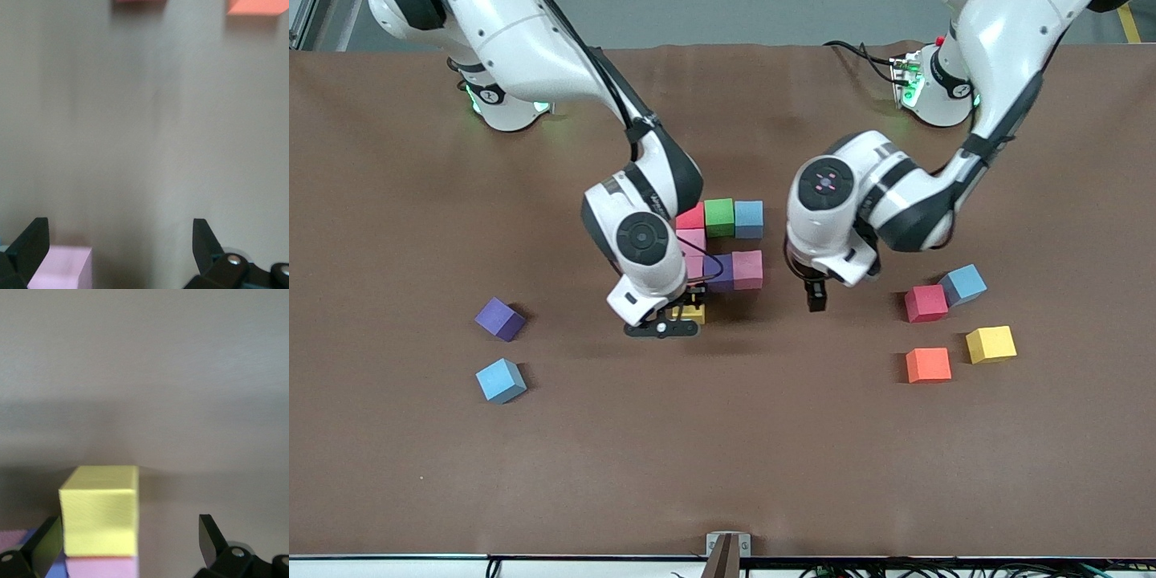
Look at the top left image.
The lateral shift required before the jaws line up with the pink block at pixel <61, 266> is 72 millimetres to the left.
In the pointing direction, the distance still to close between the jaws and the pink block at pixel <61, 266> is 96 millimetres.
